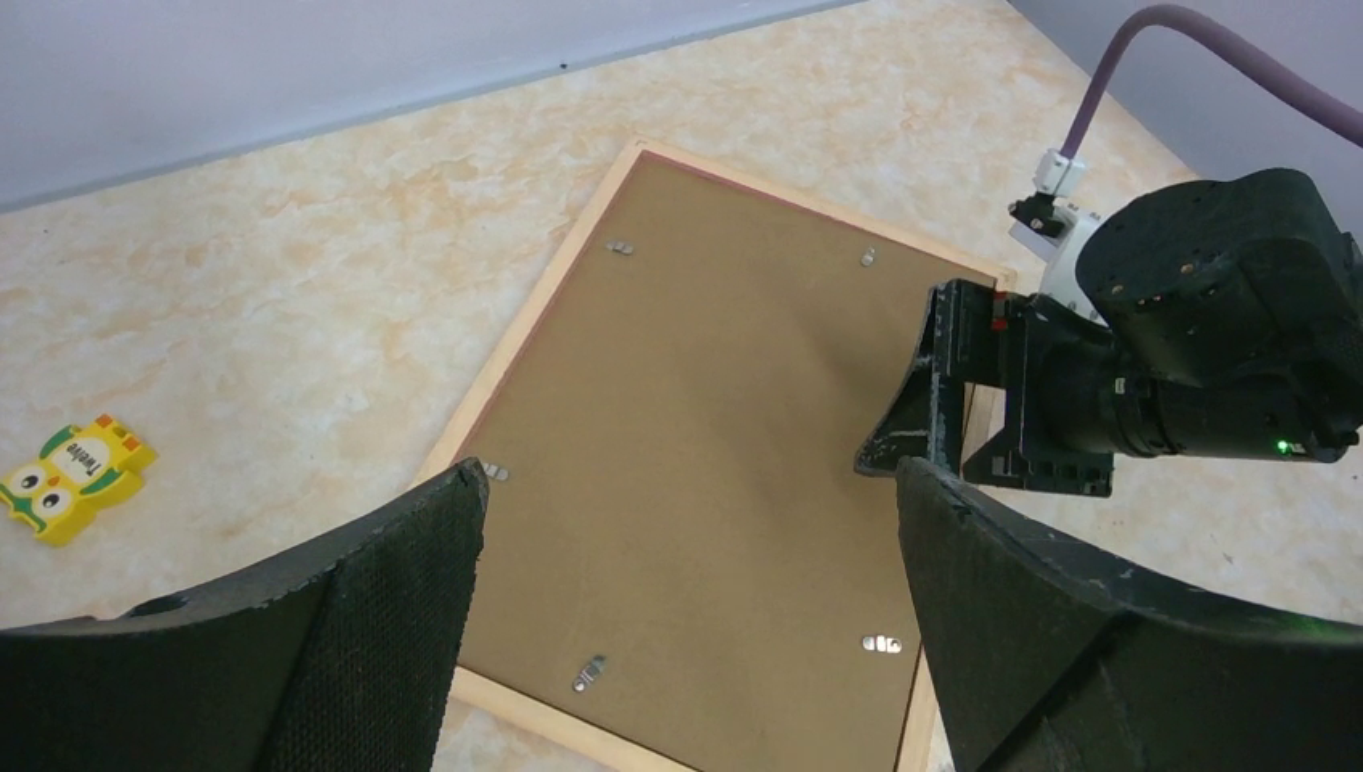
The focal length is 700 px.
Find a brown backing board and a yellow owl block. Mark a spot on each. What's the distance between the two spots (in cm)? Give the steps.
Brown backing board: pixel (693, 555), depth ≈ 43.5 cm
Yellow owl block: pixel (77, 481), depth ≈ 40.1 cm
Gap in the image plane ≈ 36.4 cm
Depth gap = 43.5 - 40.1 = 3.4 cm
Total distance = √(gap in the image plane² + depth gap²) = √(36.4² + 3.4²) = 36.6 cm
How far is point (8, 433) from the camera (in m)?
0.428
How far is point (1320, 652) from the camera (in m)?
0.050
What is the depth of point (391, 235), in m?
0.531
